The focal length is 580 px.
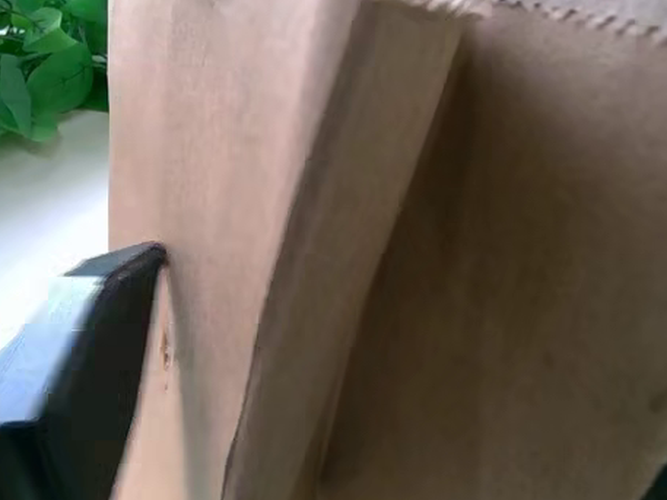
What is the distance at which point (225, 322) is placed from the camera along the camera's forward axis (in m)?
0.075

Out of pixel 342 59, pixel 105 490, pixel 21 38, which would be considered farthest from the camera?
pixel 21 38

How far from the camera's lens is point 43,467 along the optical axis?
6.2cm

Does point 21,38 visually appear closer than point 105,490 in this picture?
No

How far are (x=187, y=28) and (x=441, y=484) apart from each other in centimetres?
8.0

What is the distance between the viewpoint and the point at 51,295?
76 mm

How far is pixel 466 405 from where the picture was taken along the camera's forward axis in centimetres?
7.4

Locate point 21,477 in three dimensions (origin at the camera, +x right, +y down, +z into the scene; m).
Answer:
(-0.034, 0.025, 0.061)

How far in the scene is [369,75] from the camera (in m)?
0.054

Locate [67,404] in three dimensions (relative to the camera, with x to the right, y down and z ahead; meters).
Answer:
(-0.030, 0.018, 0.064)

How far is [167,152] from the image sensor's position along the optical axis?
0.341 ft

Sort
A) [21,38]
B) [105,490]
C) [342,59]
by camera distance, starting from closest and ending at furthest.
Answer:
1. [342,59]
2. [105,490]
3. [21,38]

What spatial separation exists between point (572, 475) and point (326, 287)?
37 mm

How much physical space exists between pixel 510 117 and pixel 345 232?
21 mm

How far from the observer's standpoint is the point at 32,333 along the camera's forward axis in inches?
2.69

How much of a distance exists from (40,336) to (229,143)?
33 millimetres

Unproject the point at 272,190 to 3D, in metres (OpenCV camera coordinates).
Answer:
(-0.007, -0.006, 0.061)

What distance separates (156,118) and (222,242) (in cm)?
4.7

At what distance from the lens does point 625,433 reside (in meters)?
0.065

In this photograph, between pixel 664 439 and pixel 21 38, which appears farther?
pixel 21 38

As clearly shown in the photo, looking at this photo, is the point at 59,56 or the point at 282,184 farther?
the point at 59,56

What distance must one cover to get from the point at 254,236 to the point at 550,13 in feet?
0.126

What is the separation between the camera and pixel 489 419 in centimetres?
7.3
